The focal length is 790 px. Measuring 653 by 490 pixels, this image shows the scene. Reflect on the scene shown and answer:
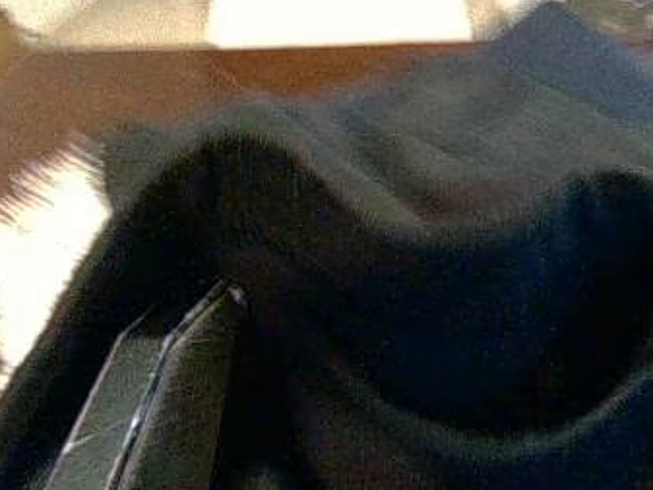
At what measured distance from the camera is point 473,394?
103 millimetres

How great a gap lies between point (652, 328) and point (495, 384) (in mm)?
22

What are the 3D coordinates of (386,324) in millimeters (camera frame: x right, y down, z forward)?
(8, 10, 99)

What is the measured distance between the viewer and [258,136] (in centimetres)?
9.6

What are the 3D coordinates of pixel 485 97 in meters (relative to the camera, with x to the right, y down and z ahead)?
(0.033, -0.030, 0.159)

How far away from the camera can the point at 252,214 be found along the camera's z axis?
10.0 cm

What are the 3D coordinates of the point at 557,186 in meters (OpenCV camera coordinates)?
(0.031, -0.008, 0.102)

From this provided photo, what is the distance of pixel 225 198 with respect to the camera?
0.10 m

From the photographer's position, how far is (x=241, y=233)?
0.10 meters

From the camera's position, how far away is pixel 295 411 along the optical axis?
0.11 m

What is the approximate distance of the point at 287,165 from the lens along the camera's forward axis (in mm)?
95

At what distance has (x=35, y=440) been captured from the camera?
0.08 meters

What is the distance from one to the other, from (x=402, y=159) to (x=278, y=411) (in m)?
0.04

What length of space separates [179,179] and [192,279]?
13mm

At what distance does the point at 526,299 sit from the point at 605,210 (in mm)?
17

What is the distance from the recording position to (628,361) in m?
0.10
